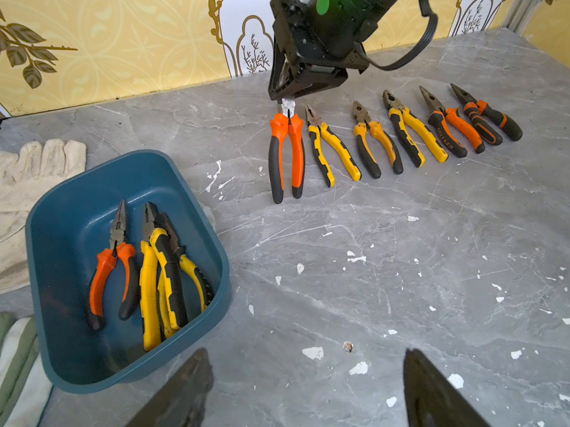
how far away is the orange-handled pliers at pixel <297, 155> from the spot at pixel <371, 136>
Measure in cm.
16.9
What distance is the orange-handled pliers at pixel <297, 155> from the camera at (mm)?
346
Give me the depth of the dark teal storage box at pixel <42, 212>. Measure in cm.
33.1
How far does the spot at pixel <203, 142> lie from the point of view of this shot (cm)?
46.4
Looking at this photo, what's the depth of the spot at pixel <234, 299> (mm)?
316
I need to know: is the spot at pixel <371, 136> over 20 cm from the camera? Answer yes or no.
Yes.
